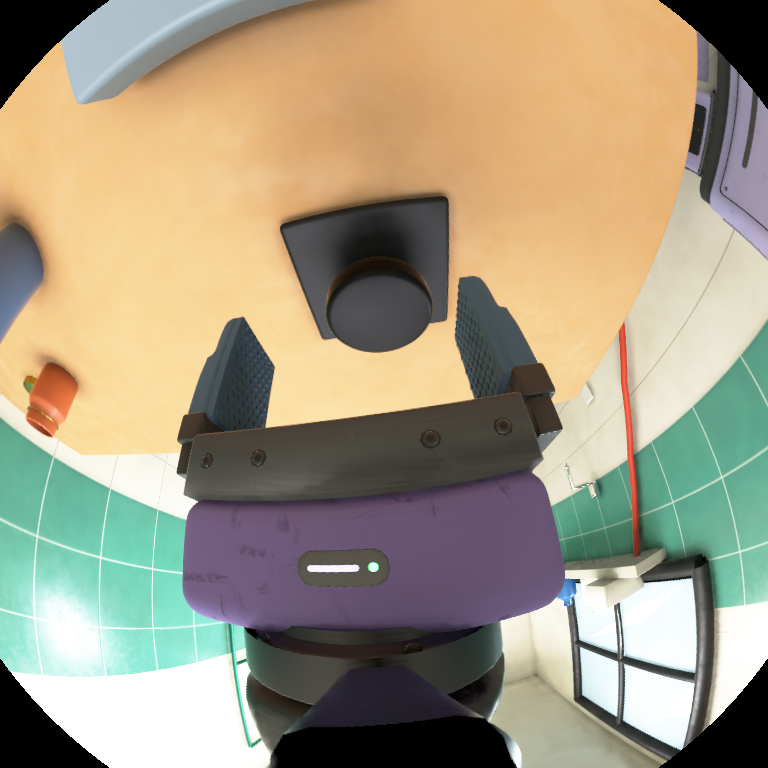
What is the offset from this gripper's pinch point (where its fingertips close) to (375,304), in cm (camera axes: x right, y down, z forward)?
(0.9, -1.8, 3.0)

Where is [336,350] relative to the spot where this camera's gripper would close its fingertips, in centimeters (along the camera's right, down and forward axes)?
(-3.1, -0.4, 13.4)

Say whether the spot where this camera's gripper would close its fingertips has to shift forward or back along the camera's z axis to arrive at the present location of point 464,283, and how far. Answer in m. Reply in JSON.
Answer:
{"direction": "back", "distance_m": 0.021}

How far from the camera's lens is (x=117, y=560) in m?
0.619

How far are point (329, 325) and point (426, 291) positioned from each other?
61 millimetres

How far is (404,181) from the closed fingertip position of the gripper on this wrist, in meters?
0.102

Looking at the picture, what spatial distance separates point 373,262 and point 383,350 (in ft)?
0.205

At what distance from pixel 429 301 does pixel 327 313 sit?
60 millimetres

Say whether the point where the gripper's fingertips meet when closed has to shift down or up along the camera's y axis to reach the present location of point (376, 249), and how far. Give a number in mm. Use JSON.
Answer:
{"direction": "up", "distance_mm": 62}

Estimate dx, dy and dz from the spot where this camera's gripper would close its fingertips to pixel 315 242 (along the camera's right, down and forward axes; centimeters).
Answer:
(-3.1, -6.5, 3.7)

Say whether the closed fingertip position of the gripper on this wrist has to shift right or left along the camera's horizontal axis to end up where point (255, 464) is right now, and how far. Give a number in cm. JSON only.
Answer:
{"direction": "left", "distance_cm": 1.9}

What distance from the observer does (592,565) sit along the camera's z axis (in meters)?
1.061

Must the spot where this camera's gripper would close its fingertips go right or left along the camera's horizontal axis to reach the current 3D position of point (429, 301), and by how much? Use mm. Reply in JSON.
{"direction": "right", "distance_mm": 40}

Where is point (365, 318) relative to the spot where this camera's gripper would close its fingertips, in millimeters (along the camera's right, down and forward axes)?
(3, -12, 38)

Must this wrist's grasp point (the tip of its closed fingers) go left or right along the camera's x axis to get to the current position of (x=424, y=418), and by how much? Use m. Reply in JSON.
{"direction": "right", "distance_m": 0.023}

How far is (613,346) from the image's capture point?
1079 mm

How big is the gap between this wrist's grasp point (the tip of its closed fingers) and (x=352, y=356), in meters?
0.144

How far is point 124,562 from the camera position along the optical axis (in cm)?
65.0

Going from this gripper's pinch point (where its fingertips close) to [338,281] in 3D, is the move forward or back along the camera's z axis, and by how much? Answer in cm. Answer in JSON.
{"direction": "forward", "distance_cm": 2.3}

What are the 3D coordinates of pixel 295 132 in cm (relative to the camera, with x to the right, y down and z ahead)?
(-5.0, -14.1, 11.0)
